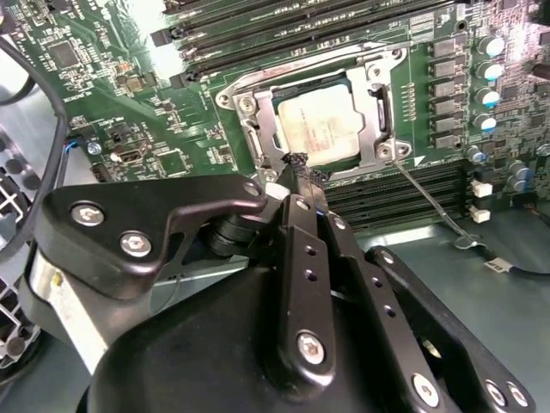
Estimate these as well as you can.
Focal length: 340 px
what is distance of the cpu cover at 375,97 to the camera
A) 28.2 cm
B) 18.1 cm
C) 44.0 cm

B)

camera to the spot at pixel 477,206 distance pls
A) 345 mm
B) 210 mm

B)

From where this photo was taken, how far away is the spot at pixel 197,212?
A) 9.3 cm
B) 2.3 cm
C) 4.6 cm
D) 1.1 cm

A)

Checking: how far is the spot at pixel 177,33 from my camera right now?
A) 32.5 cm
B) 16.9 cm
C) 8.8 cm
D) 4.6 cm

B)

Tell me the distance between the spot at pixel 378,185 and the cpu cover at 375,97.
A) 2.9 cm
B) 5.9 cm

B)

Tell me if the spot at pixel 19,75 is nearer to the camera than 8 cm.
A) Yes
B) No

B)

